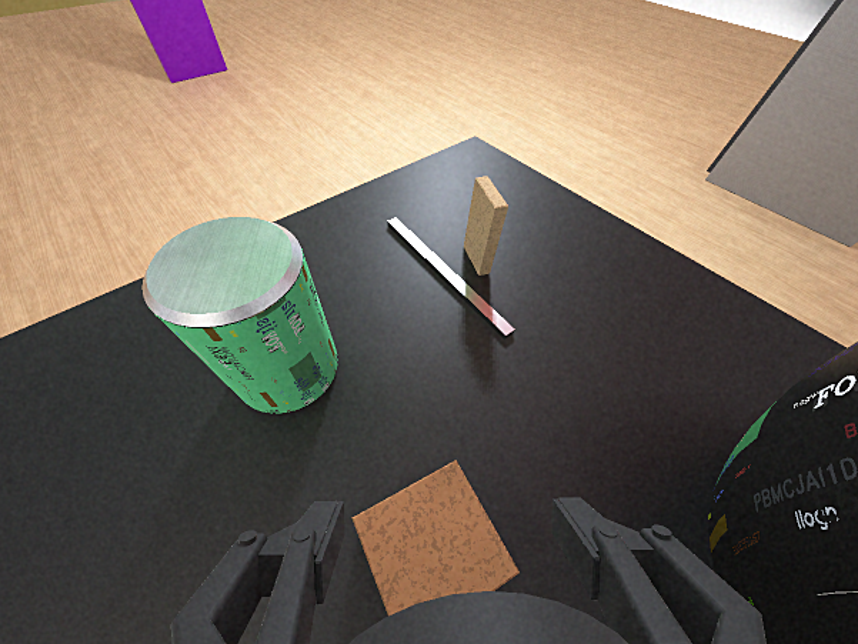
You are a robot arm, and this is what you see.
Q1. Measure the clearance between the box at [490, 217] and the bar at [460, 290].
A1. 2.0 cm.

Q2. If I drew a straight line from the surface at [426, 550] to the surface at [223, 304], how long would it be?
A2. 14.7 cm.

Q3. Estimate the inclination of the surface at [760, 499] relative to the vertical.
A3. 13°.

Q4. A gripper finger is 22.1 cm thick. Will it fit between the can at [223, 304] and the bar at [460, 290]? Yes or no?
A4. No.

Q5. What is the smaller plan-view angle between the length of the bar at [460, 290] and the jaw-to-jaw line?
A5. 54°.

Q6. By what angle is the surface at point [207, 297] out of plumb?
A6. 90°.

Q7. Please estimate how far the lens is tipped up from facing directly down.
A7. 36°.

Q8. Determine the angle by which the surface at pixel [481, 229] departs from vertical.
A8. 1°.

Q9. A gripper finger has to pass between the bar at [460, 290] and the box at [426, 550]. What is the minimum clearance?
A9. 11.5 cm.

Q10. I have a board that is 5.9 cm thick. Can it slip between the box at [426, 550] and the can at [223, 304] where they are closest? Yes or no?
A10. Yes.

